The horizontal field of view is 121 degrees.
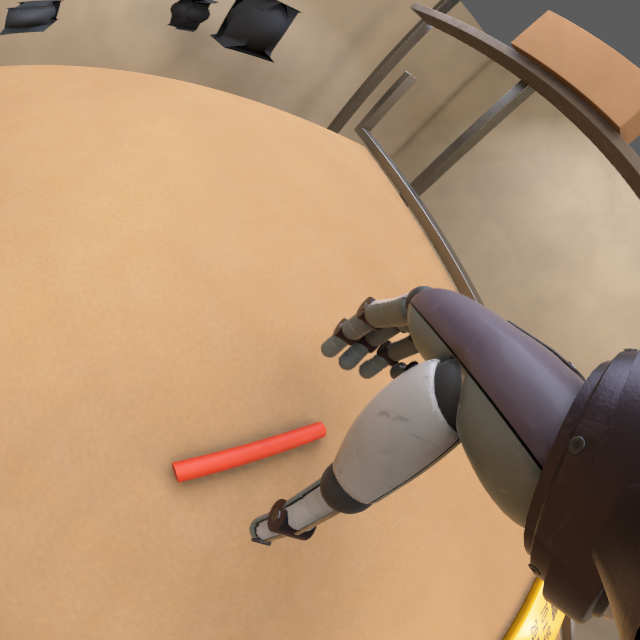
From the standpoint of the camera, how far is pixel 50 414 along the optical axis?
15.2 centimetres

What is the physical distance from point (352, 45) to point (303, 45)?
297 millimetres

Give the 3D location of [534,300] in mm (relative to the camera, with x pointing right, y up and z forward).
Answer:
(1262, 115, 1474)

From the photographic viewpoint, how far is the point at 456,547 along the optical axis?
11.56 inches

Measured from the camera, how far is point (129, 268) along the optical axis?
0.246 m

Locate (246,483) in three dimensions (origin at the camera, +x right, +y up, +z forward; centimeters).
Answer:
(-6.0, -13.3, 21.7)

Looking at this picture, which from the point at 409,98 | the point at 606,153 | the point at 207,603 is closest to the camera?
the point at 207,603

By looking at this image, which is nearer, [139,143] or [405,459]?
[405,459]

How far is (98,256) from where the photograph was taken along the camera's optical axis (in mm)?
230

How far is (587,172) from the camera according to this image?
110.9 centimetres

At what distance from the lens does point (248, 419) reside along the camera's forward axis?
0.814 ft

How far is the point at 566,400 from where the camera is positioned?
4.8 centimetres

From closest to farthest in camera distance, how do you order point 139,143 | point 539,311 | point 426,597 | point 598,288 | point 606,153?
point 426,597
point 139,143
point 606,153
point 598,288
point 539,311

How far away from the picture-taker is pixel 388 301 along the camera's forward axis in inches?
6.18

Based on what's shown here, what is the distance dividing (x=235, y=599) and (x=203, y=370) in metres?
0.197

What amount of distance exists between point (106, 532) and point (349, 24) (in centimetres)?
206.4

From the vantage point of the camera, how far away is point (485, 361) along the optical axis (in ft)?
0.225

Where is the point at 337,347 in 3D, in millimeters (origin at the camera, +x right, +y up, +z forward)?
(12, -19, 213)

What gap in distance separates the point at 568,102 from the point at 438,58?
147.4 centimetres

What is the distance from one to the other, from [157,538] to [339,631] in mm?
188

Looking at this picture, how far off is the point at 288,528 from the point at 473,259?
6.610ft

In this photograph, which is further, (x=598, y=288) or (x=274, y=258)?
(x=598, y=288)
